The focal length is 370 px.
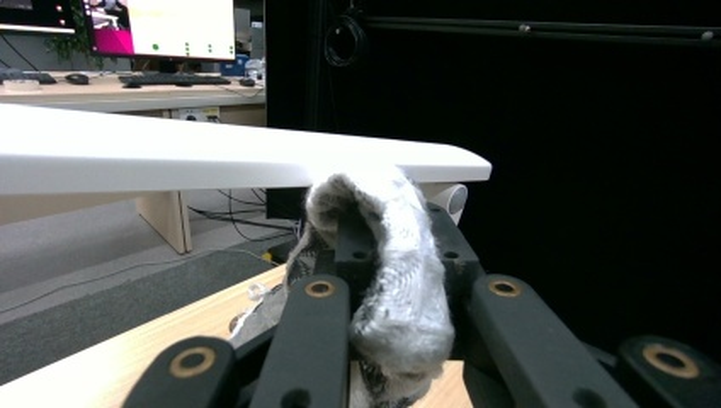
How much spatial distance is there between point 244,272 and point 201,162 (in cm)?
166.6

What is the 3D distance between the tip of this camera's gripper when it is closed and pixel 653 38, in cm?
99.5

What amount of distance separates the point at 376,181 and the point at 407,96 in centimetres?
122.6

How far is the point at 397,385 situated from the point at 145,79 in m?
1.81

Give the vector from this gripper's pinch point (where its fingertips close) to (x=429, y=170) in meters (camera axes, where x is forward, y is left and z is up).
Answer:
(0.033, -0.018, 0.021)

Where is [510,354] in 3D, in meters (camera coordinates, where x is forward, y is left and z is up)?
(0.056, -0.023, -0.023)

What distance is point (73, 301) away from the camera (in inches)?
54.42

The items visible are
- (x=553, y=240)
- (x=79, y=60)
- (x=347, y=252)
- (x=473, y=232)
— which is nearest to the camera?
(x=347, y=252)

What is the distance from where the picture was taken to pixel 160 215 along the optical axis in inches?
70.66

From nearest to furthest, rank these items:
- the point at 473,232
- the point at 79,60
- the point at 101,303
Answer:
the point at 473,232 → the point at 101,303 → the point at 79,60

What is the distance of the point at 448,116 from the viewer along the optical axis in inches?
46.17

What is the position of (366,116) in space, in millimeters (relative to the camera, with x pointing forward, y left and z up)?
(1378, -24, 329)

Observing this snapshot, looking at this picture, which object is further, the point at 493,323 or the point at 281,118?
the point at 281,118

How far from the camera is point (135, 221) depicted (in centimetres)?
197.0

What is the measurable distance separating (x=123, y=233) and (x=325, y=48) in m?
1.39

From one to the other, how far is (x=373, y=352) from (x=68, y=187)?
65 mm

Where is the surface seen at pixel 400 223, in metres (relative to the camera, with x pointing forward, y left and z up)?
(0.083, -0.009, -0.004)

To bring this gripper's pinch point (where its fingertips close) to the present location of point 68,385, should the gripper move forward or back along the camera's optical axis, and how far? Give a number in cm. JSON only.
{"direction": "forward", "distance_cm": 26.1}

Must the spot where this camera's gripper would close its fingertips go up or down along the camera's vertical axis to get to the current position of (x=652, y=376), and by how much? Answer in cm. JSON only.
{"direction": "down", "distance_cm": 1.7}

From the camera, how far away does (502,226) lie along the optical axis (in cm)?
113.8

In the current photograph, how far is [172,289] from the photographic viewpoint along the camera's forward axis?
149.6 cm

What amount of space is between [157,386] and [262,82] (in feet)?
6.15

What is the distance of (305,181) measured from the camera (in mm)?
88

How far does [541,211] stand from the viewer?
1052 millimetres

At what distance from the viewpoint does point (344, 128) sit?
4.801ft

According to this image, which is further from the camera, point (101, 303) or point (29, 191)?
point (101, 303)

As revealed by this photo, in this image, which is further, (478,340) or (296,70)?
(296,70)
